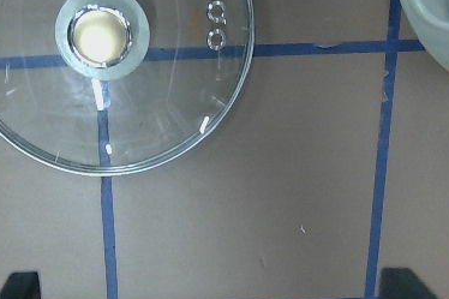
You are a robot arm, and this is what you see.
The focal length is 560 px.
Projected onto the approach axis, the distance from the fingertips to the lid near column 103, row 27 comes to 23.7 centimeters.
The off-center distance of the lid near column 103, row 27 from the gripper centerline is 6.0 centimeters left.
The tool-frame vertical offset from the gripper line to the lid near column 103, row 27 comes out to 7.3 centimeters up.
